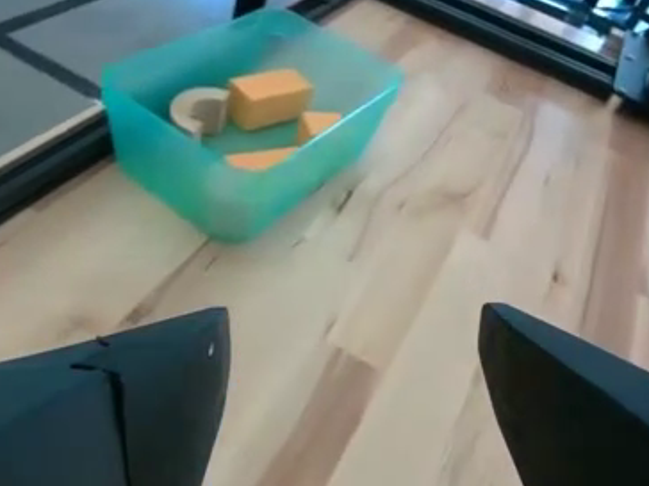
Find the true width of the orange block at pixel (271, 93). 0.041 m
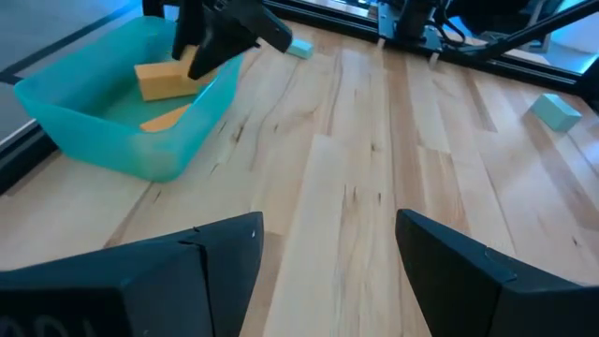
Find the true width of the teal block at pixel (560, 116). 0.045 m
